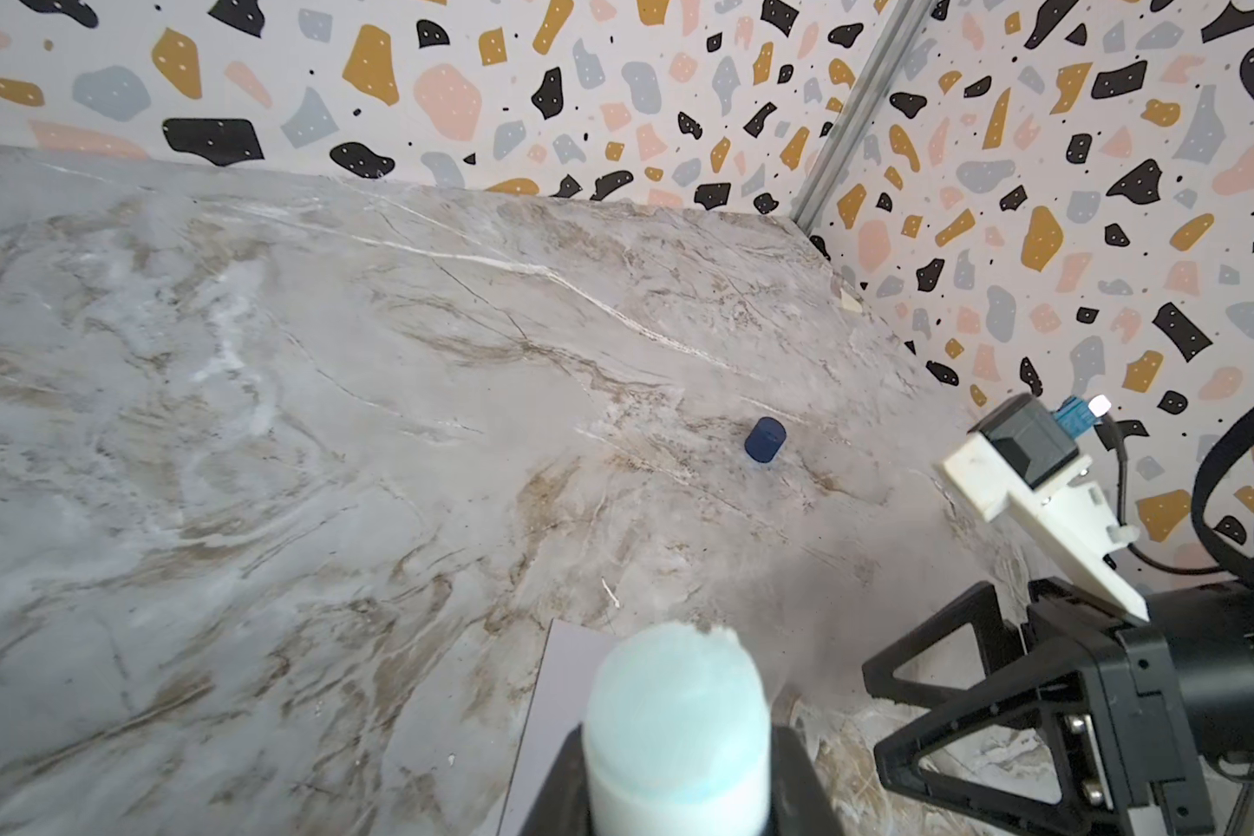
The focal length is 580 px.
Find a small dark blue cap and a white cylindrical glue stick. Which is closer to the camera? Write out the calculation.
Small dark blue cap: pixel (763, 442), depth: about 45.0 cm
White cylindrical glue stick: pixel (676, 731), depth: about 6.8 cm
Compare the depths: 6.8 < 45.0
Answer: white cylindrical glue stick
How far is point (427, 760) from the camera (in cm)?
25.2
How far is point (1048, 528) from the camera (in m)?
0.230
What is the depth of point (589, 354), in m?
0.460
